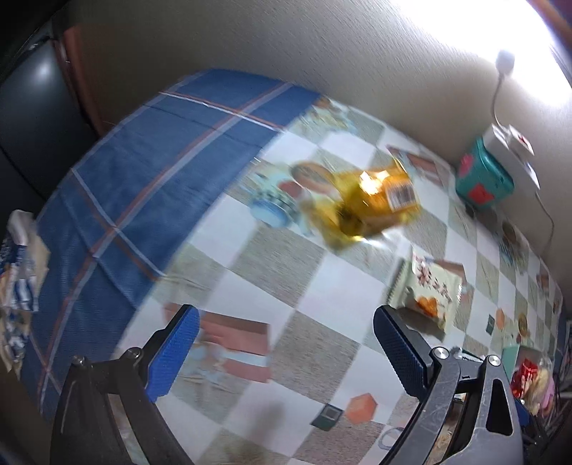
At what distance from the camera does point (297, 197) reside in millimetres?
218

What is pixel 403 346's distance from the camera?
74 millimetres

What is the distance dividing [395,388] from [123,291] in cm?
26.6

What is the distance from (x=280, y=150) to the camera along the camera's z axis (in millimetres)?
244

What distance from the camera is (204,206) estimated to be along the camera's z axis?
0.204 m

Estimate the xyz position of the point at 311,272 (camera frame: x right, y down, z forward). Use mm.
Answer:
(23, 23, 189)

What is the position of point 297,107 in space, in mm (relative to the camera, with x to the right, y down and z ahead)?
(19, -210, 288)

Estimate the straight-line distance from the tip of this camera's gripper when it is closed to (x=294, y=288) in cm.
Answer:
5.2

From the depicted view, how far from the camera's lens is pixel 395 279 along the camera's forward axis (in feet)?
0.635

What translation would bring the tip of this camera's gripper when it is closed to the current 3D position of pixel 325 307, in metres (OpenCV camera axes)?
(0.034, 0.017, 0.047)

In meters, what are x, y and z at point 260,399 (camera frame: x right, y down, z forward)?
(-0.019, 0.121, 0.141)

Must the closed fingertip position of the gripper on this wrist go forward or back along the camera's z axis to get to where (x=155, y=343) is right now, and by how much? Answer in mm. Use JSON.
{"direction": "back", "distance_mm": 58}

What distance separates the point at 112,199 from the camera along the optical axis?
198mm

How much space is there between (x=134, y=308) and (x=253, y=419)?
138mm

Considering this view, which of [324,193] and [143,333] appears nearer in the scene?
[143,333]

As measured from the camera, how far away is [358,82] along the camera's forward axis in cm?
26.9

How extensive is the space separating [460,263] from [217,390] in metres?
0.297

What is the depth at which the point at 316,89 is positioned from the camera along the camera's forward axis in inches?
12.43

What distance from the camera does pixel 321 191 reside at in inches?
8.83

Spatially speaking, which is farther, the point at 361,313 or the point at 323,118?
the point at 323,118

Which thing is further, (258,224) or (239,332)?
(258,224)

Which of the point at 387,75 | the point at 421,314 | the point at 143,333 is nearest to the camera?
the point at 143,333

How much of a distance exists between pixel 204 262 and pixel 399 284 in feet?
0.581

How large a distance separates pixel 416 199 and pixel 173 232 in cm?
24.9

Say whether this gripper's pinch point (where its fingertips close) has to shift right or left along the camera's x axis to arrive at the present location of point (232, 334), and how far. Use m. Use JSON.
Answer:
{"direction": "left", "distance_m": 0.041}

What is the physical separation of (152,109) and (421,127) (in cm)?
45.6

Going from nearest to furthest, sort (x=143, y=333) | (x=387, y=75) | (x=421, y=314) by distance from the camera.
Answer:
(x=143, y=333)
(x=421, y=314)
(x=387, y=75)
